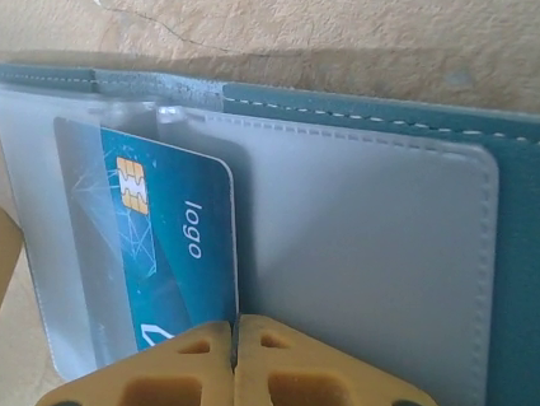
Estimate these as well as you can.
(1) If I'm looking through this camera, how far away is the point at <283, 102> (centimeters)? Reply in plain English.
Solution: The distance between the lens and the point at <283, 102> is 7.9 centimeters.
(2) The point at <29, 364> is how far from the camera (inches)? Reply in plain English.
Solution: The camera sees the point at <29, 364> at a depth of 8.9 inches.
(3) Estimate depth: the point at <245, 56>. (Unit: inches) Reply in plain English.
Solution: Seen from the camera, the point at <245, 56> lies at a depth of 3.4 inches.
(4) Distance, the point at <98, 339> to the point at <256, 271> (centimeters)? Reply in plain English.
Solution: The point at <256, 271> lies at a distance from the point at <98, 339> of about 6.5 centimeters.
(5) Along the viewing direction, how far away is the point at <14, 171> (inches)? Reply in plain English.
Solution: From the viewpoint of this photo, the point at <14, 171> is 5.4 inches away.
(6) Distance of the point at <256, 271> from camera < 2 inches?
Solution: no
